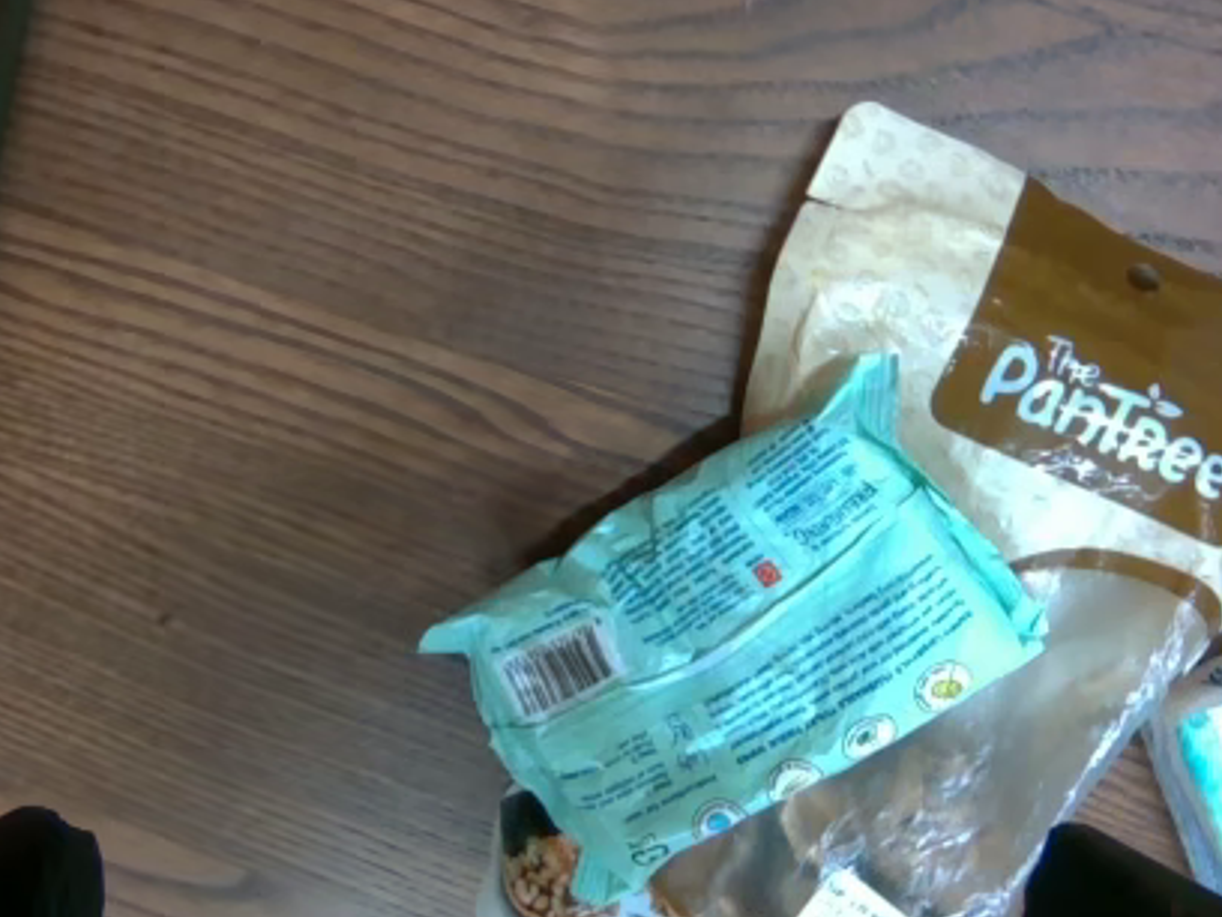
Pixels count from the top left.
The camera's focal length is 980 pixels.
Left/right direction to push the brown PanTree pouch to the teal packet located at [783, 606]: left.
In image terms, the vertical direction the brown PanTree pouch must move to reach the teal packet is down.
